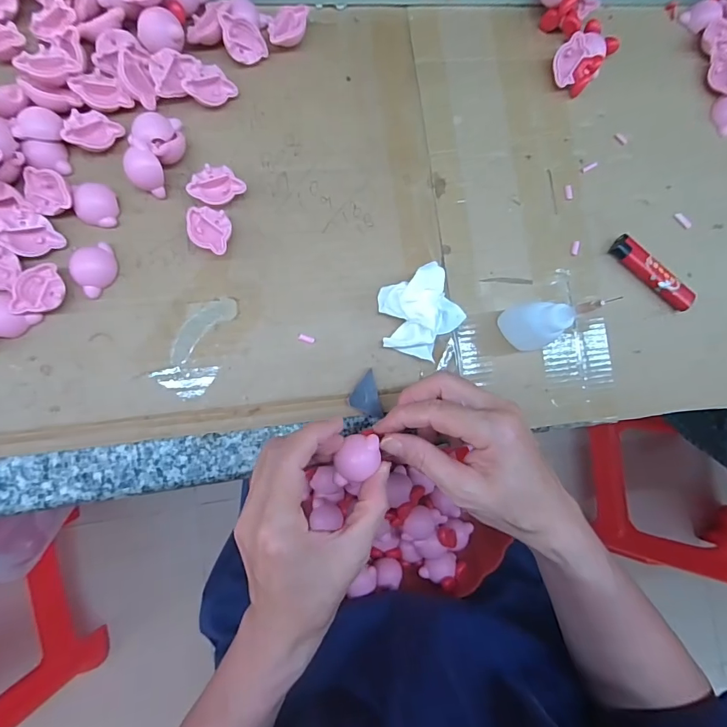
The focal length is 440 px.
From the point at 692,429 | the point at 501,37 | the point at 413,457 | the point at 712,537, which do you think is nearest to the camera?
the point at 413,457

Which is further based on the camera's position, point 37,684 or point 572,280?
point 37,684

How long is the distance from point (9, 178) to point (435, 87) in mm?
310

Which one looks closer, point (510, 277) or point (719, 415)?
point (510, 277)

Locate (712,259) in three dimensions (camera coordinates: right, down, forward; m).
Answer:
(0.285, -0.085, 0.357)

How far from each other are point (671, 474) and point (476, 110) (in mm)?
1080

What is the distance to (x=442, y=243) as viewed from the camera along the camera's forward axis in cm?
33.4

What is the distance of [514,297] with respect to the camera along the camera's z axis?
1.104 feet

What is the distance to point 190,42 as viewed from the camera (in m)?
0.32

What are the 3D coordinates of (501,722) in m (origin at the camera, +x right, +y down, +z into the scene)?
(0.080, 0.209, 0.255)

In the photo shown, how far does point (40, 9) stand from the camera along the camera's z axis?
30.5 centimetres

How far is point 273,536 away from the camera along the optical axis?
0.22 m

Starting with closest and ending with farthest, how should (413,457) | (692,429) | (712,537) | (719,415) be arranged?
(413,457), (719,415), (692,429), (712,537)

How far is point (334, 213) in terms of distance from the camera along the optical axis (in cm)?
33.0

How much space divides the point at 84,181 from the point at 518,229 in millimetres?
319

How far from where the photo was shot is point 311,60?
1.104 feet

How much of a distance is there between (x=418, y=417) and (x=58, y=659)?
900 millimetres

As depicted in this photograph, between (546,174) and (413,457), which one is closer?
(413,457)

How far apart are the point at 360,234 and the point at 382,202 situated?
0.03 m

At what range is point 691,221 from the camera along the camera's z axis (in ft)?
1.18

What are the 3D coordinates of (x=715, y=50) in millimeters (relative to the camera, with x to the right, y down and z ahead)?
(293, -260, 364)

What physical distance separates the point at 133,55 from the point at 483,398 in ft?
1.10

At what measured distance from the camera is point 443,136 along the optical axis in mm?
342
